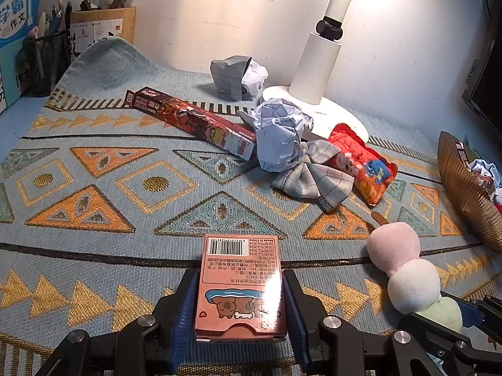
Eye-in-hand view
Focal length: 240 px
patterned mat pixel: column 82, row 202
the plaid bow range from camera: 19 cm
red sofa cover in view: False
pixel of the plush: column 407, row 270
